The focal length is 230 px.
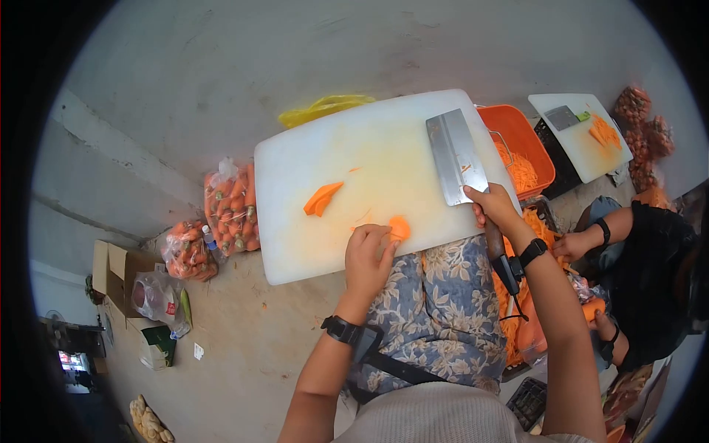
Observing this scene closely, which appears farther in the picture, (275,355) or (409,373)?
(275,355)

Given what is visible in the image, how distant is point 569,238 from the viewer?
1.364 ft

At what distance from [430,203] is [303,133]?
1.089ft

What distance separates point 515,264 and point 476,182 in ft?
0.563

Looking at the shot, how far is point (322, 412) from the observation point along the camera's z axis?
28.2 cm

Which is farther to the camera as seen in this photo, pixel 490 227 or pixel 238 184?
pixel 238 184

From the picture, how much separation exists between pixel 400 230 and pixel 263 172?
345mm

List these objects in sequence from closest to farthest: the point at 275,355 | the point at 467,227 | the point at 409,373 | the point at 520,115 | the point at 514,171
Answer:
the point at 409,373
the point at 467,227
the point at 520,115
the point at 514,171
the point at 275,355

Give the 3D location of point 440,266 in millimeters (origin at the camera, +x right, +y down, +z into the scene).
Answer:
(131, 63, 435)

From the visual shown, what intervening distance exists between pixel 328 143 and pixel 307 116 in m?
0.283

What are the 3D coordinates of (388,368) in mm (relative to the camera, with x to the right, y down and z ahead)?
(26, 249, 369)

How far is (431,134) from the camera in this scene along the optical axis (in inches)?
17.25

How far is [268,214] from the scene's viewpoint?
0.460 meters

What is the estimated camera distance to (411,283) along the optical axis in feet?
1.410

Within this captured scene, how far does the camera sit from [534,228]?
0.577m

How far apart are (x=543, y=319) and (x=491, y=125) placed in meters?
0.634

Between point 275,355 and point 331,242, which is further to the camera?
point 275,355

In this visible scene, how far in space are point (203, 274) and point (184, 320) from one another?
374 millimetres

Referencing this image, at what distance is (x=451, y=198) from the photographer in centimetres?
41.5

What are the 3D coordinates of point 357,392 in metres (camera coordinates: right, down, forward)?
(-0.034, 0.318, 0.375)

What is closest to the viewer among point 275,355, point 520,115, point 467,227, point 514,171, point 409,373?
point 409,373

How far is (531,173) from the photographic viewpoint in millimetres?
607

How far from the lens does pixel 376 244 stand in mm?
351
